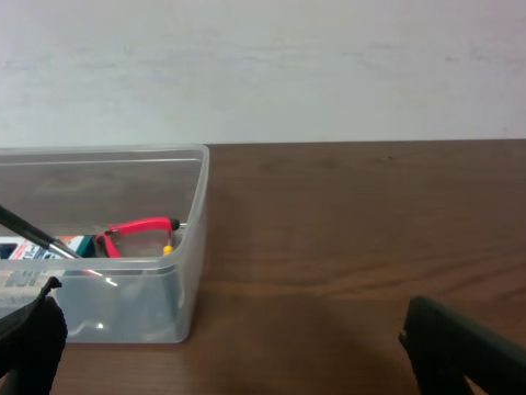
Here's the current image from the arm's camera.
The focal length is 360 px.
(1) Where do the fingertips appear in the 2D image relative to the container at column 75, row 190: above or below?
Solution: below
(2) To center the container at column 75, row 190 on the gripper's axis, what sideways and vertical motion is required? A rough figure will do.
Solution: 182 millimetres to the left / 93 millimetres down
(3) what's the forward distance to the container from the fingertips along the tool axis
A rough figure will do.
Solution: ~302 millimetres
